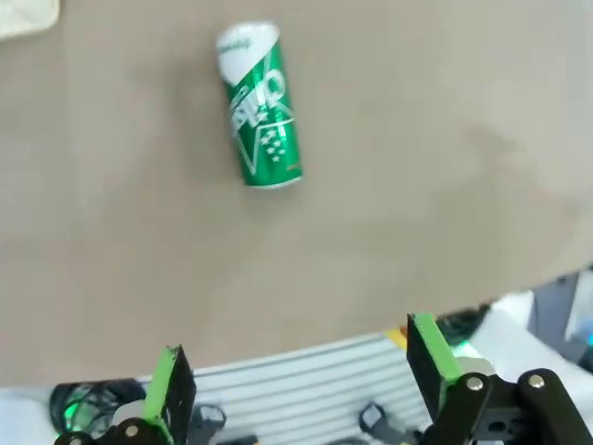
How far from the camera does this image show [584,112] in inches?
20.70

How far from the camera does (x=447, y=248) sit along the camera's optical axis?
1.578 feet

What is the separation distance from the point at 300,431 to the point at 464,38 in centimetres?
65.6

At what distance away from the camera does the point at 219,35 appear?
12.86 inches

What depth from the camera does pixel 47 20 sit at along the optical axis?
26.0 cm

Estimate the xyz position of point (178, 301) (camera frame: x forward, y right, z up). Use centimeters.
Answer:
(38.2, -11.7, -7.8)

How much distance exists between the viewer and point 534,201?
0.52 metres

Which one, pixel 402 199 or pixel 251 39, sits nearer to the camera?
pixel 251 39

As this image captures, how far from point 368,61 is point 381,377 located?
53.1 centimetres

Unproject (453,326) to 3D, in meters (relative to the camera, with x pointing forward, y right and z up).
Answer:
(0.649, 0.273, -0.179)

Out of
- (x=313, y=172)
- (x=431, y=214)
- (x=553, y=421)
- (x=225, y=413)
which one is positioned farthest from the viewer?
(x=225, y=413)

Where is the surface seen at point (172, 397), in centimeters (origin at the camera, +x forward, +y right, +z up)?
(10.8, -3.7, -5.2)

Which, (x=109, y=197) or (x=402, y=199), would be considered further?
(x=402, y=199)

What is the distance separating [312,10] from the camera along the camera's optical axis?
347 millimetres

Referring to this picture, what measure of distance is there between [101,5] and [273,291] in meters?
0.32

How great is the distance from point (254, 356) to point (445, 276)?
0.26 m

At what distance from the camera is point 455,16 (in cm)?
40.1

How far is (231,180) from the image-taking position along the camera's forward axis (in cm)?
36.8

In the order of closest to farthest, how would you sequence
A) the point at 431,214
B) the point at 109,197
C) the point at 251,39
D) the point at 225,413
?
1. the point at 251,39
2. the point at 109,197
3. the point at 431,214
4. the point at 225,413

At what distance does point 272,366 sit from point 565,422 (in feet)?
1.81

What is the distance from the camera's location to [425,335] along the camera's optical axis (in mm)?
123

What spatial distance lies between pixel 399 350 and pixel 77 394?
52.3cm

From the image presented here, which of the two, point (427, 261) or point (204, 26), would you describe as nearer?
point (204, 26)
